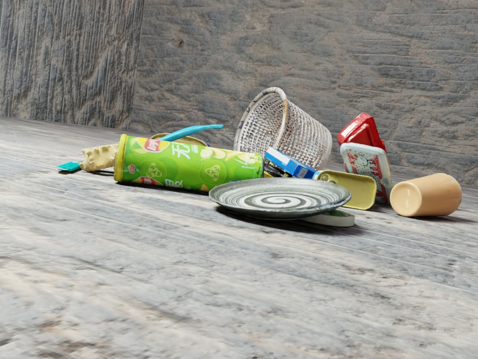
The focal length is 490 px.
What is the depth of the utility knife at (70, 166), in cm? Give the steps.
Edges: (57, 168), (79, 165)
Actual size across the view ~ 3.7 cm
Size in the image = sqrt((79 - 57)**2 + (168 - 165)**2) = 22 px
Distance = focal length * actual size / size in the image = 490 * 3.7 / 22 = 82.4 cm
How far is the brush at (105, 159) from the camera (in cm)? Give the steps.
Edges: (84, 157), (222, 128)
Actual size across the view ~ 24.0 cm
Size in the image = sqrt((222 - 84)**2 + (157 - 128)**2) = 141 px
Distance = focal length * actual size / size in the image = 490 * 24.0 / 141 = 83.4 cm
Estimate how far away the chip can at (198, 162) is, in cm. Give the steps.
Edges: (116, 155), (262, 176)
Actual size across the view ~ 22.3 cm
Size in the image = sqrt((262 - 116)**2 + (176 - 155)**2) = 148 px
Distance = focal length * actual size / size in the image = 490 * 22.3 / 148 = 73.8 cm
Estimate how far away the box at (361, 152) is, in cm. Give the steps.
Edges: (360, 113), (387, 204)
Actual size across the view ~ 17.5 cm
Size in the image = sqrt((387 - 360)**2 + (204 - 113)**2) = 95 px
Distance = focal length * actual size / size in the image = 490 * 17.5 / 95 = 90.3 cm
